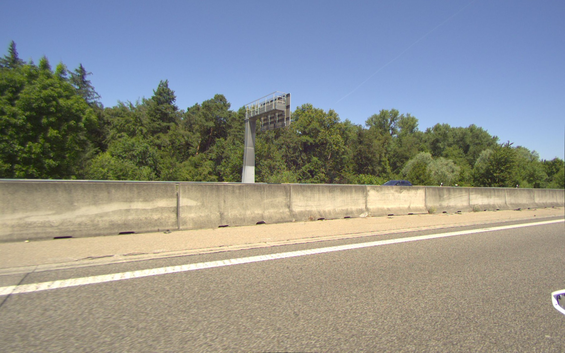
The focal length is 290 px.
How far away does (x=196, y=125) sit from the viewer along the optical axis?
6807cm

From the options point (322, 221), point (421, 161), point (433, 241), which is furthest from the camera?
point (421, 161)

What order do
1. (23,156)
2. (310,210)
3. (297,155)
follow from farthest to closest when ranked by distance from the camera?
(297,155) > (23,156) > (310,210)

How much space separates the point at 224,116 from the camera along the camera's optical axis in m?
61.6

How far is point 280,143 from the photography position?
72259 mm

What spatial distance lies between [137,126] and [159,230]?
52476mm

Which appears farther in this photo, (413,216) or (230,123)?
(230,123)

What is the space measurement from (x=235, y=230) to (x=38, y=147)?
2431 cm

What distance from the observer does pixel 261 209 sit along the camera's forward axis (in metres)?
8.81

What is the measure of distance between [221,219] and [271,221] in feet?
5.07

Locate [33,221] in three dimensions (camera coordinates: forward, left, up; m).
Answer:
(6.00, 5.20, -0.86)

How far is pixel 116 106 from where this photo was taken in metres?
72.8

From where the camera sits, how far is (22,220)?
5917 millimetres

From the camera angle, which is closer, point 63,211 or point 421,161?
point 63,211

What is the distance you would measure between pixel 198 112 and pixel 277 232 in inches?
2429

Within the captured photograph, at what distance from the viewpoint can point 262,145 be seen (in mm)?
41106

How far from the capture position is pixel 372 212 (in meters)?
11.2

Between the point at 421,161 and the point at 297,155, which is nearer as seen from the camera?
the point at 421,161

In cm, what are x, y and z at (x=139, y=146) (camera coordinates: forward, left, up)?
(4634, 2320, 489)

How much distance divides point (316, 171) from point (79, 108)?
55.3 metres

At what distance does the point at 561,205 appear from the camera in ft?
59.1

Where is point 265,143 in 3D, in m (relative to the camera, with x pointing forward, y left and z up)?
(38.47, 2.53, 4.50)

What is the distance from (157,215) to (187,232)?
0.88m
